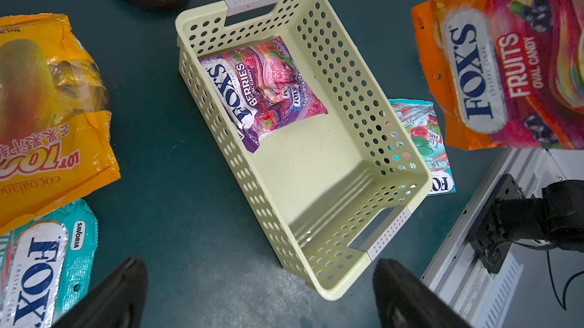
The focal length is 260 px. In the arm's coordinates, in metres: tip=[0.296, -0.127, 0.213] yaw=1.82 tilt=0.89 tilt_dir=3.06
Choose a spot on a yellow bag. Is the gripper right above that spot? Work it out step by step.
Yellow bag: at (4, 116)
Where the gripper would land: (189, 245)
Error right in the picture ≈ -0.160 m
Error up in the picture ≈ 0.093 m
Picture right, in the arm's axes = (cos(yaw), sin(yaw)) = (cos(1.82), sin(1.82)) = (-0.247, 0.969)
Picture up, in the arm's axes = (-sin(yaw), cos(yaw)) = (-0.969, -0.247)
Move = error right · picture right + error up · picture up = -0.160 · (-0.247, 0.969) + 0.093 · (-0.969, -0.247) = (-0.051, -0.178) m
Target = tip + move = (0.296, -0.127) + (-0.051, -0.178) = (0.245, -0.305) m
Distance to move = √((-0.051)² + (-0.178)²) = 0.185 m
Lined up (within 0.02 m)? 0.185 ≥ 0.02, so no
